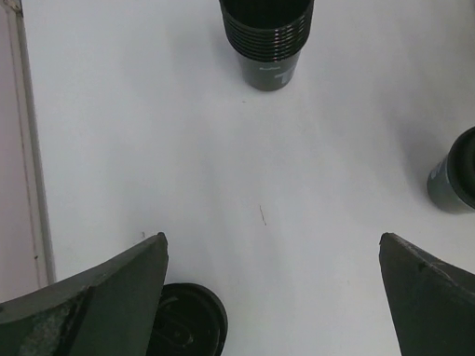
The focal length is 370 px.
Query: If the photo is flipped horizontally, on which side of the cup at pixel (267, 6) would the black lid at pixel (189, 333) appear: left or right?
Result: Right
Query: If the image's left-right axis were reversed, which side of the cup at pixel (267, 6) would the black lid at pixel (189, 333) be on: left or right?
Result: Right
